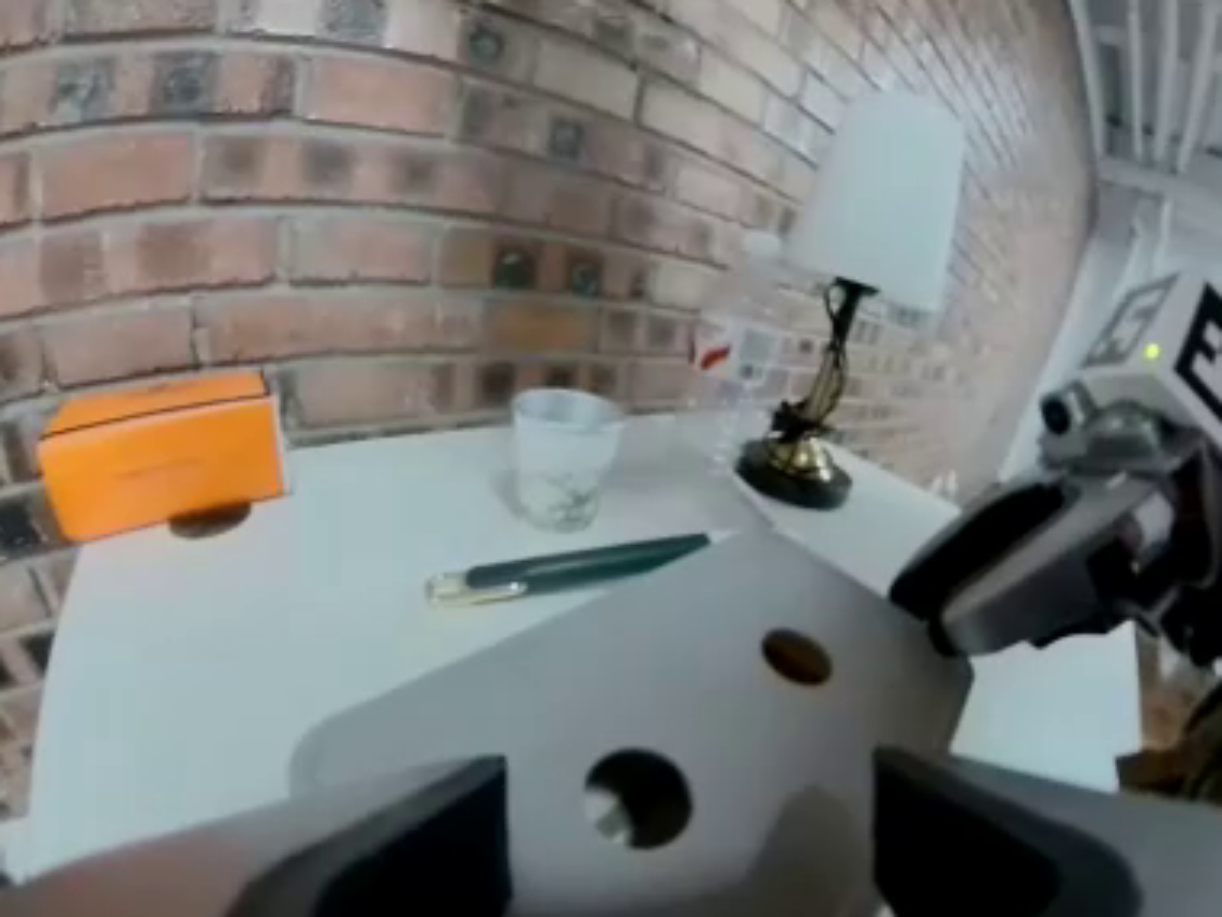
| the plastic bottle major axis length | 20.9 cm |
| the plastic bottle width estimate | 7.7 cm |
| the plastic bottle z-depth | 37.1 cm |
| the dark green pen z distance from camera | 25.6 cm |
